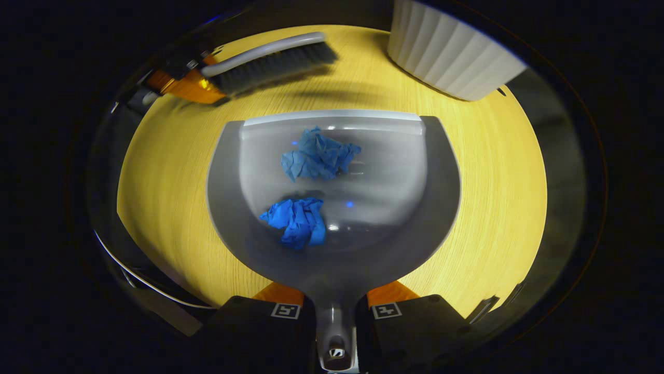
Prompt: Estimate, in the real 3D scene, the distance from the dustpan at <394, 208> to the spot at pixel <285, 278>. Use meters.
Response: 0.106m.

Prompt: How far is it from the spot at pixel <374, 90> over to the spot at pixel <387, 218>, in meters?
Response: 0.157m.

Prompt: Give the depth of the dustpan at <394, 208> relative to the camera. Use meters.
Response: 0.132m.

Prompt: Would the spot at pixel <387, 218> be more than 0.1m from the camera in this shot? Answer yes or no.
Response: Yes.

Prompt: Give the 3D distance separating the spot at pixel <296, 196> and the spot at pixel <377, 191>. Use meters.
Response: 0.067m.

Prompt: Tell me the distance between the camera and the spot at pixel <293, 122>. Use meters.
Response: 0.134m.

Prompt: Okay, the spot at pixel <285, 278> versus the spot at pixel <296, 196>: which one's closer to the camera?
Response: The spot at pixel <285, 278>.

